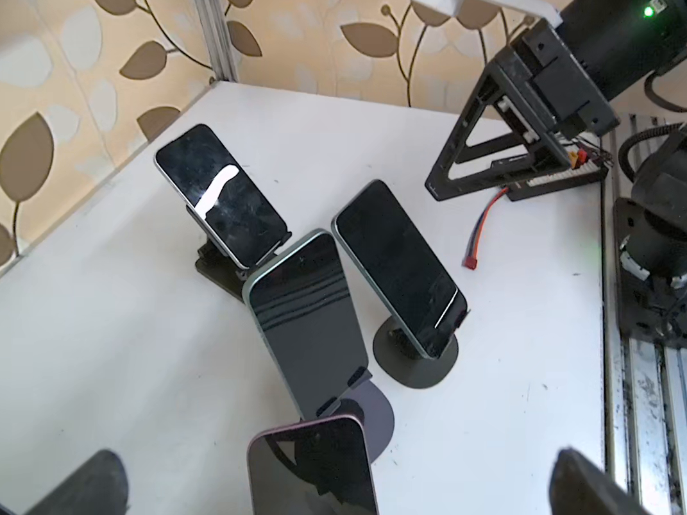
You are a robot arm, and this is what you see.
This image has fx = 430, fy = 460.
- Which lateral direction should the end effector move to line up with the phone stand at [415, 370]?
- Right.
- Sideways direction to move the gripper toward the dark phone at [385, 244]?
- Right.
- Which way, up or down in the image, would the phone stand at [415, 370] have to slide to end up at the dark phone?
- Up.
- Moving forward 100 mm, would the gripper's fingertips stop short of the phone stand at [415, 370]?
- Yep.
